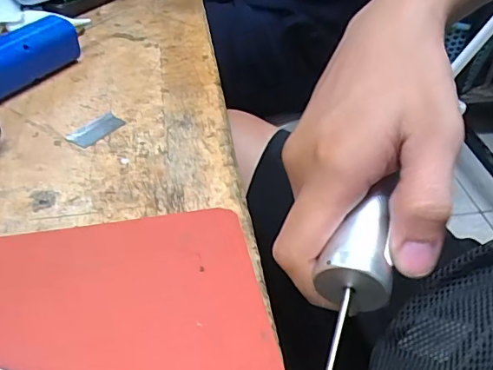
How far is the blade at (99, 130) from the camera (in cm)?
33.3
